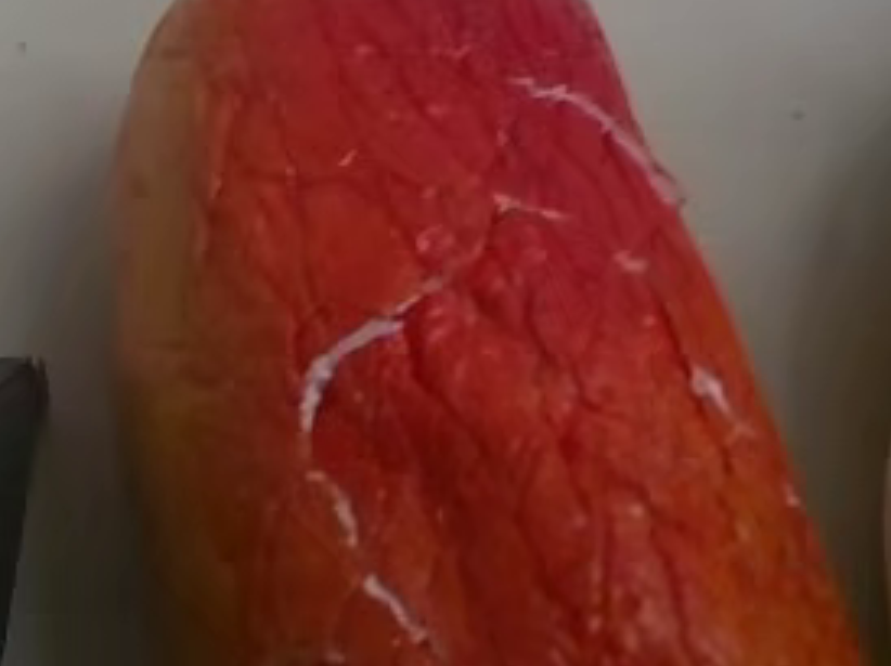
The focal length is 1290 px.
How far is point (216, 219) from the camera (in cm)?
8.4
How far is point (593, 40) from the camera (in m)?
0.099
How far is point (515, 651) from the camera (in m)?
0.069
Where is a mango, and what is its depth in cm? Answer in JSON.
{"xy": [518, 566], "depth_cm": 7.1}
